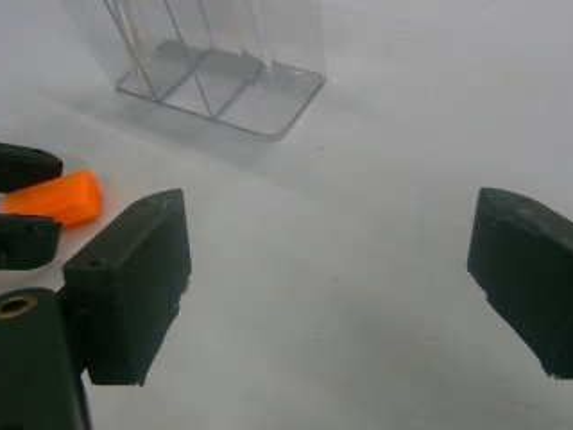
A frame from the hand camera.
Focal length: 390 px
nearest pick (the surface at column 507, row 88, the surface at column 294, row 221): surface at column 294, row 221
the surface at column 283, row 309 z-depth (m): 0.152
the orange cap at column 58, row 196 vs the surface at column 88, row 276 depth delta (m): 0.115
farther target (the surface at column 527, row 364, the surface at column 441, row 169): surface at column 441, row 169
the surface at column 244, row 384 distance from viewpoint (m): 0.138
